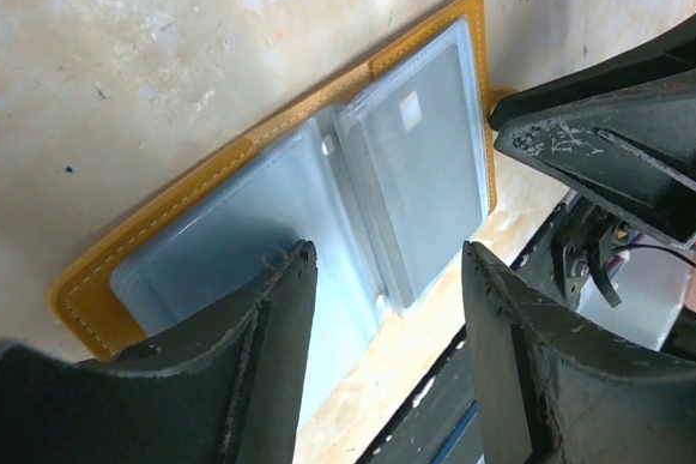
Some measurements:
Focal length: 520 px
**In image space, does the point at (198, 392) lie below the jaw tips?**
Yes

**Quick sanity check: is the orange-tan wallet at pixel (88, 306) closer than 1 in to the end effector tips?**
No

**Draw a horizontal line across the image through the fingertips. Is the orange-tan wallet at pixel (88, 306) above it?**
No

